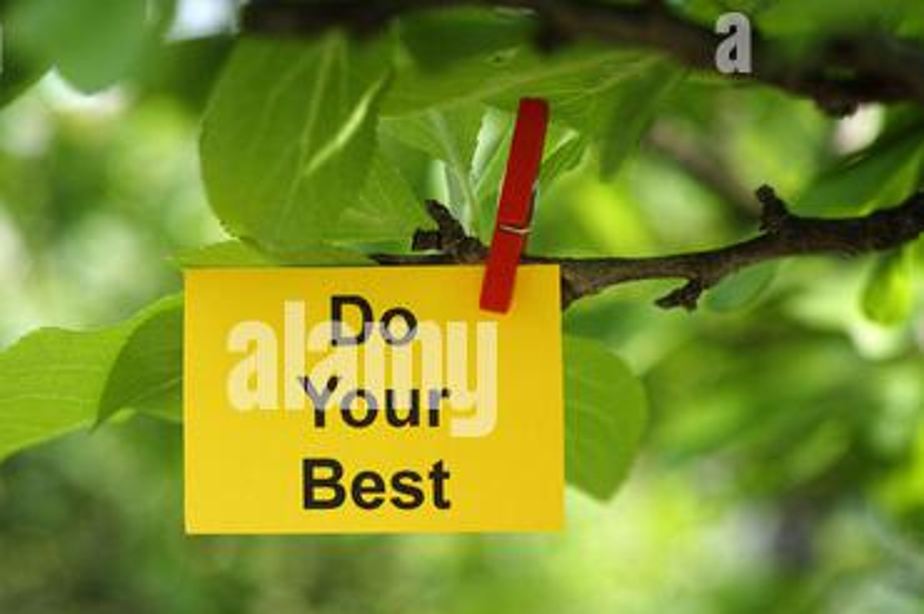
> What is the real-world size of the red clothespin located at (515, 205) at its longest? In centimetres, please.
It comes to about 4cm.
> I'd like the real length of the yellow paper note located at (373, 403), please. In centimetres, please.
Around 7cm, longest side.
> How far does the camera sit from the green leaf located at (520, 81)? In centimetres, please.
Maybe 40cm.
